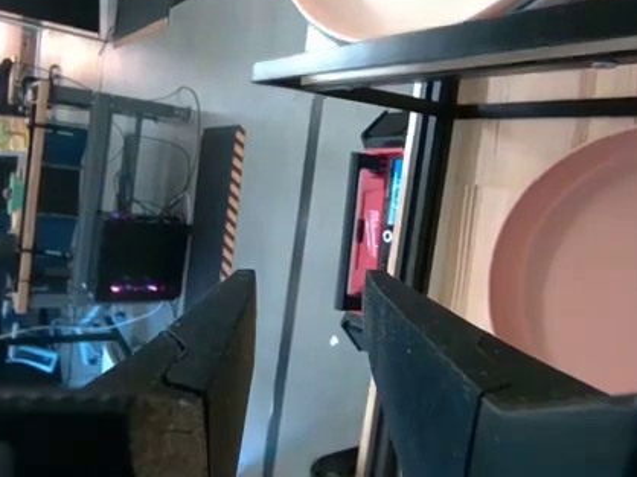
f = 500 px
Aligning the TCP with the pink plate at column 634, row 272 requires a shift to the right.
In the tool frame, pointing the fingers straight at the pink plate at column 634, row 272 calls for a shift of 188 mm right and 69 mm down.
